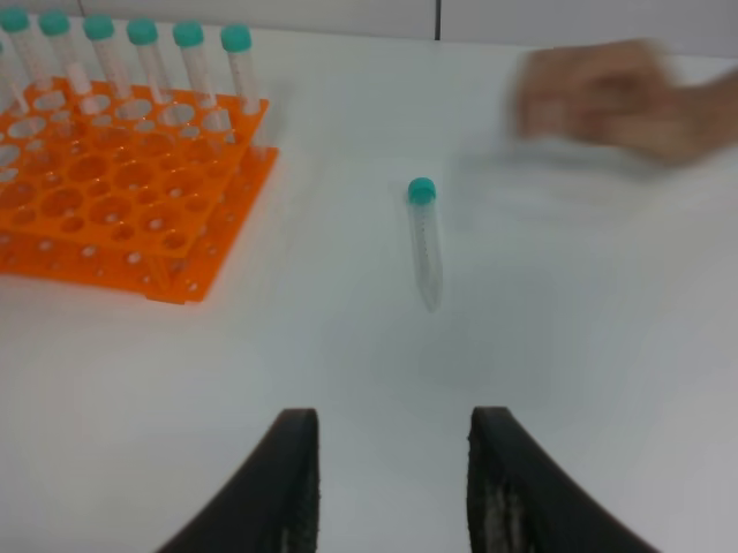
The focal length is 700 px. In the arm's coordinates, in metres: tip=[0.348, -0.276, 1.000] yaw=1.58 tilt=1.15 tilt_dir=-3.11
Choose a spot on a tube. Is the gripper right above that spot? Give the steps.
Tube: pixel (426, 242)
Going straight down, the gripper lands: below the picture
Gap right in the picture ≈ 0.034 m
Gap up in the picture ≈ 0.302 m
Picture right, in the arm's axes = (cos(yaw), sin(yaw)) = (cos(1.58), sin(1.58)) = (-0.009, 1.000)
Picture up, in the arm's axes = (-sin(yaw), cos(yaw)) = (-1.000, -0.009)
Move = gap right × picture right + gap up × picture up = 0.034 × (-0.009, 1.000) + 0.302 × (-1.000, -0.009) = (-0.302, 0.031) m
Target = tip + move = (0.348, -0.276) + (-0.302, 0.031) = (0.046, -0.245) m
Distance to move = √((-0.302)² + 0.031²) = 0.304 m
Lined up (within 0.02 m)? 0.304 ≥ 0.02, so no
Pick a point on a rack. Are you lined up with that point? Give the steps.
Rack: pixel (117, 196)
Going straight down, the gripper lands: below the picture
Gap right in the picture ≈ -0.175 m
Gap up in the picture ≈ 0.310 m
Picture right, in the arm's axes = (cos(yaw), sin(yaw)) = (cos(1.58), sin(1.58)) = (-0.009, 1.000)
Picture up, in the arm's axes = (-sin(yaw), cos(yaw)) = (-1.000, -0.009)
Move = gap right × picture right + gap up × picture up = -0.175 × (-0.009, 1.000) + 0.310 × (-1.000, -0.009) = (-0.308, -0.178) m
Target = tip + move = (0.348, -0.276) + (-0.308, -0.178) = (0.040, -0.454) m
Distance to move = √((-0.308)² + (-0.178)²) = 0.356 m
Lined up (within 0.02 m)? 0.356 ≥ 0.02, so no
